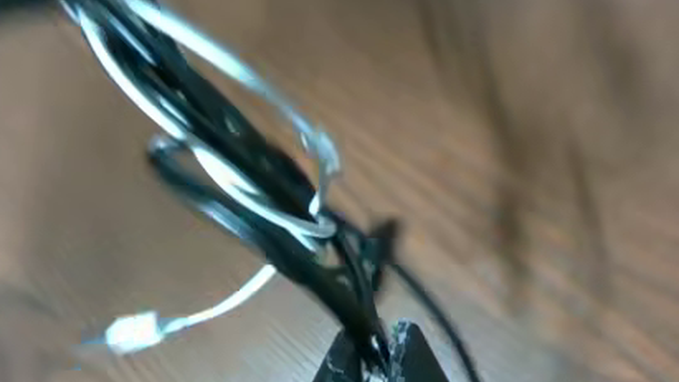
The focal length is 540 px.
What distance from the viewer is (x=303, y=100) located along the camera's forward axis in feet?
1.174

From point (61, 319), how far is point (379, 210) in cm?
26.6

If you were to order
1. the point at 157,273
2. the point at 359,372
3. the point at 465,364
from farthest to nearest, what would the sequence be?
1. the point at 157,273
2. the point at 465,364
3. the point at 359,372

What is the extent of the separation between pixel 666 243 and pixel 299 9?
272mm

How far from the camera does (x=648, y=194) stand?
0.252m

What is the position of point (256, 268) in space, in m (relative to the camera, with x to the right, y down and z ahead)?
(-0.052, 0.049, 0.345)

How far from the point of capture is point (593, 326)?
0.250m

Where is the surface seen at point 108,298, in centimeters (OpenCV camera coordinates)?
(-16.7, 7.8, 39.7)

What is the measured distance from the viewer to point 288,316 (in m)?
0.326

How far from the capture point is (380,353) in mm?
82

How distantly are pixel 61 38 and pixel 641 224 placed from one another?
19.33 inches

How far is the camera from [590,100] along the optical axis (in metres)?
0.274

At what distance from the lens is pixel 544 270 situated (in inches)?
10.48

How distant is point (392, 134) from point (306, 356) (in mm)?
140

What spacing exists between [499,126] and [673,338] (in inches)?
5.26

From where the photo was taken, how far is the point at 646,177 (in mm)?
254

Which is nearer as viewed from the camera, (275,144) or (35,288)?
(275,144)

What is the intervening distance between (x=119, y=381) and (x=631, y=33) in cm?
38.5

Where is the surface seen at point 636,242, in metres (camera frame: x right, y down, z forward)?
(0.143, 0.025, 0.250)

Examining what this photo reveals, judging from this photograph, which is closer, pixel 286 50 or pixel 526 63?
pixel 526 63

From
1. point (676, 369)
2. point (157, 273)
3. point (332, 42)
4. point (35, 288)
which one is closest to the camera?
point (676, 369)

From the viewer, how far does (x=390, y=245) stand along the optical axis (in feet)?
1.006

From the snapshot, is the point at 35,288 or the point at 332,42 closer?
the point at 332,42
